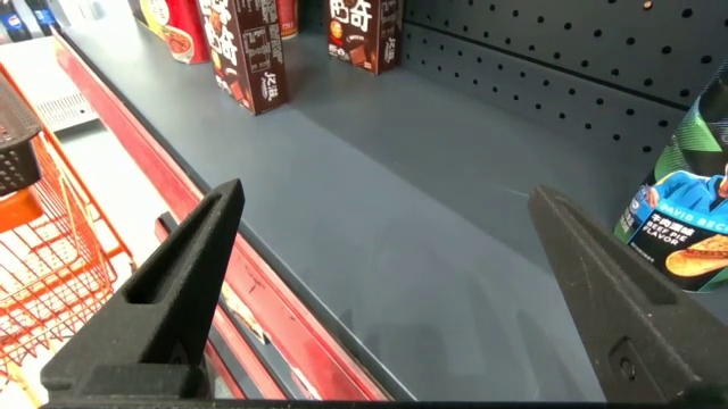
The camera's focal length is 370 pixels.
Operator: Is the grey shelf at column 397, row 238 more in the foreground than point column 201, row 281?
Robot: no
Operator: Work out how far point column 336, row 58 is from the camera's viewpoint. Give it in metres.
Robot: 0.470 m
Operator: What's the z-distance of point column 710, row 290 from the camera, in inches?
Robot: 9.1 in
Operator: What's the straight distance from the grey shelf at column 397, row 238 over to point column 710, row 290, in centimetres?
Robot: 19.6 cm
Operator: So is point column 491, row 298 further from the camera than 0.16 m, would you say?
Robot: yes
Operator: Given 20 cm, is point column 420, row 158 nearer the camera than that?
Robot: no
